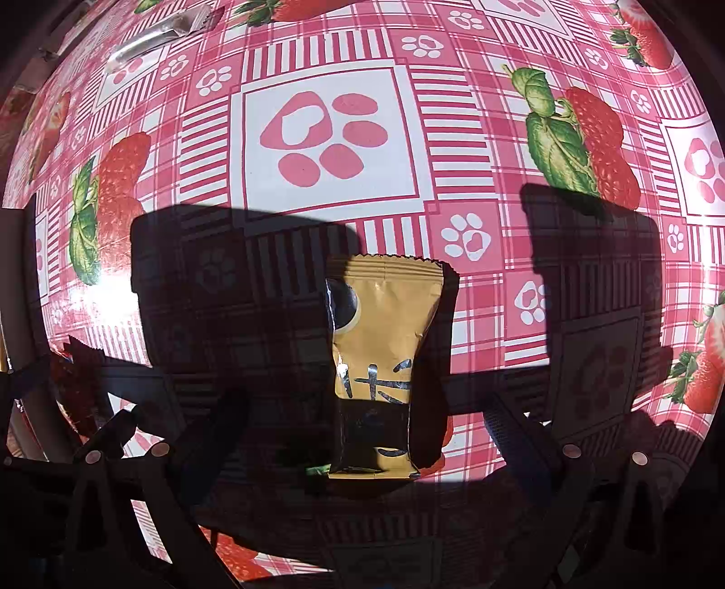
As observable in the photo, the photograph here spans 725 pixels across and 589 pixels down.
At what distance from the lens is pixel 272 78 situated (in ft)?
0.33

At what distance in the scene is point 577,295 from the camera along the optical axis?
11.9cm

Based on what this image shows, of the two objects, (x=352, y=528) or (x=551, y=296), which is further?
(x=352, y=528)

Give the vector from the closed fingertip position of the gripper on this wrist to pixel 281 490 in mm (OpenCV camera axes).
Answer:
(-52, 73, 9)

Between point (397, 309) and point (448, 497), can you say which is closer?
point (397, 309)

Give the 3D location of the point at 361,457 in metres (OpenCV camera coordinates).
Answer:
(-0.002, 0.064, 0.109)

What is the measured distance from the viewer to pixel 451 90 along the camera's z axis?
0.332 ft

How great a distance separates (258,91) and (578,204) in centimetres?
17.6

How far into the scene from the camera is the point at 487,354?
0.406 ft

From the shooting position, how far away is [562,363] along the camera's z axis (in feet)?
0.41

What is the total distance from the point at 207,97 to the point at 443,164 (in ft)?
0.42

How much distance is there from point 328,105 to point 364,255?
7.4 cm

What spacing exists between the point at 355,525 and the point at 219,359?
13.8 cm

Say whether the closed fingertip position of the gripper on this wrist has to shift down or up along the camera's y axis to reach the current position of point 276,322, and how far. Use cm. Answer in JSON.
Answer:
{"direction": "up", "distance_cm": 3.1}

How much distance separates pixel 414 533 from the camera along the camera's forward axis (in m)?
0.15

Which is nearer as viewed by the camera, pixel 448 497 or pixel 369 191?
pixel 369 191

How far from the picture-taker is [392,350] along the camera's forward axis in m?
0.11

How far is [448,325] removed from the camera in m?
0.12

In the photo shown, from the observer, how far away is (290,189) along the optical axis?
0.11m

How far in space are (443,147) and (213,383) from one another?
159 mm

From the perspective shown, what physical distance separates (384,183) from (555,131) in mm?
104

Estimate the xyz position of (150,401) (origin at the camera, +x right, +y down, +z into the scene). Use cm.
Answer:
(-13.2, 5.7, 12.7)

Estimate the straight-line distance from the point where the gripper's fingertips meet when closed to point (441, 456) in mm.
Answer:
57

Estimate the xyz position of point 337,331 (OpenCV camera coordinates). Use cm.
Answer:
(-1.0, 0.9, 10.6)

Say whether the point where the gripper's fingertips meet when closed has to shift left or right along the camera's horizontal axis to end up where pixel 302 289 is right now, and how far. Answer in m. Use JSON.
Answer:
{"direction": "left", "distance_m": 0.028}
